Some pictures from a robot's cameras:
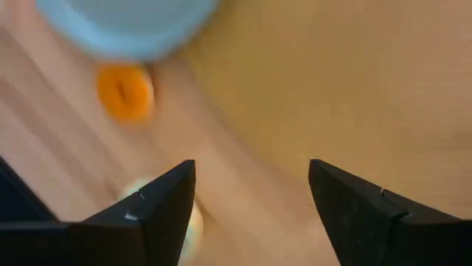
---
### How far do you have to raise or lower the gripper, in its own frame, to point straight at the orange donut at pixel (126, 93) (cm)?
Up 1.8 cm.

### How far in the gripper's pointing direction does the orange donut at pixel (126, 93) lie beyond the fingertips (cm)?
8.7 cm.

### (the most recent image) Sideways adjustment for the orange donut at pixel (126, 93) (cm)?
Left 9.4 cm.

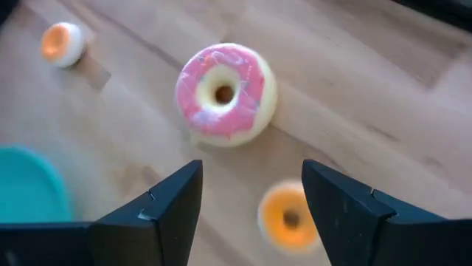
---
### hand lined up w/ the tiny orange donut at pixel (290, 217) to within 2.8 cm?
No.

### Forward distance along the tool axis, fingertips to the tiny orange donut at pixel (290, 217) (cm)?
4.0 cm.

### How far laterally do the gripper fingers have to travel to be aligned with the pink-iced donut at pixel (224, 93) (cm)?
Left 1.9 cm.

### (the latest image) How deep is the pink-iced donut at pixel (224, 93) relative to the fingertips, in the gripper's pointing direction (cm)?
9.9 cm.

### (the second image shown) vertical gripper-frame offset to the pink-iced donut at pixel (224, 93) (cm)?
Up 1.6 cm.

